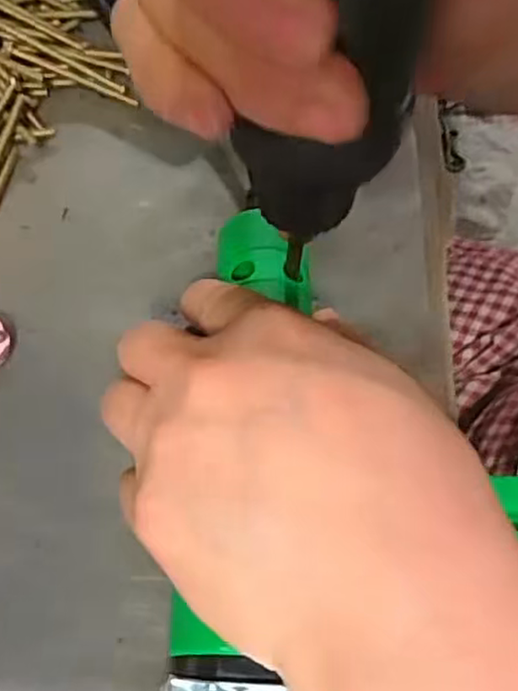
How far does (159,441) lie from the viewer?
0.502 feet

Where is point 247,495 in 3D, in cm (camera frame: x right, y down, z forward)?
(-0.3, 3.4, 14.0)

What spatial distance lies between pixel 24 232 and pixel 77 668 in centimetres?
16.5

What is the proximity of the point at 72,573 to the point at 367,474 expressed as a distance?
0.389 ft

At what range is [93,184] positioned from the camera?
0.263m

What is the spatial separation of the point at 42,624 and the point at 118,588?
0.027 m

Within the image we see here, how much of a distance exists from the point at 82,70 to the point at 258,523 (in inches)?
8.89

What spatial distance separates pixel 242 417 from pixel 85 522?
0.311 feet

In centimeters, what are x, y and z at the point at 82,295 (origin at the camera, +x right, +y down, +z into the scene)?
(-6.9, -1.8, 24.2)

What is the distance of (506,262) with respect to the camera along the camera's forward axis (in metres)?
0.448

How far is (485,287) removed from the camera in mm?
431

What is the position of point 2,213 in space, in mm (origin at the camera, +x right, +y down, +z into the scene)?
(-105, -52, 255)

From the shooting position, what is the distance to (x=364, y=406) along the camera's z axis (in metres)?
0.146

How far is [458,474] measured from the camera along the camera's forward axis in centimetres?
14.1

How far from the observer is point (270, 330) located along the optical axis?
6.25 inches

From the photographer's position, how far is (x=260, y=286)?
22.1 cm

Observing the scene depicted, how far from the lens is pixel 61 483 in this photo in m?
0.214

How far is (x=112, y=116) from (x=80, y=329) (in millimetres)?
100
